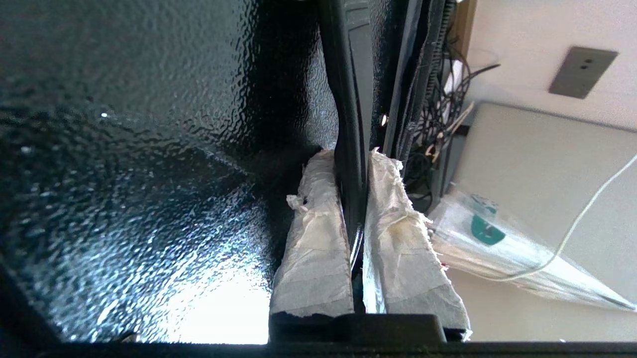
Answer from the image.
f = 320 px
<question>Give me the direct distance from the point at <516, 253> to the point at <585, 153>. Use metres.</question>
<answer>0.466</answer>
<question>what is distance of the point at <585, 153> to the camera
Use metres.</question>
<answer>0.909</answer>
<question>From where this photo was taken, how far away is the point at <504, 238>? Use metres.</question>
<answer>0.687</answer>
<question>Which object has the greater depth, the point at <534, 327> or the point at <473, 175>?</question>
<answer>point at <473, 175></answer>
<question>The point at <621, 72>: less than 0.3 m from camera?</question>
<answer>no</answer>
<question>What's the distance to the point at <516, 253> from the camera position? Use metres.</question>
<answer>0.678</answer>
